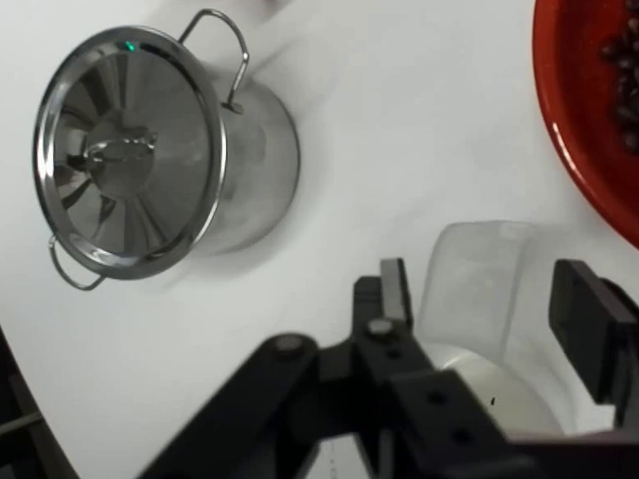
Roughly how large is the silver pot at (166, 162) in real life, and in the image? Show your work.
Physical span ~ 11.1 cm
Edges: (34, 174), (288, 115)
Span in the image = sqrt((288 - 34)**2 + (174 - 115)**2) = 261 px
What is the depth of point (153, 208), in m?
0.233
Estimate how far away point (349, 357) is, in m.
0.123
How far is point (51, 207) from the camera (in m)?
0.252
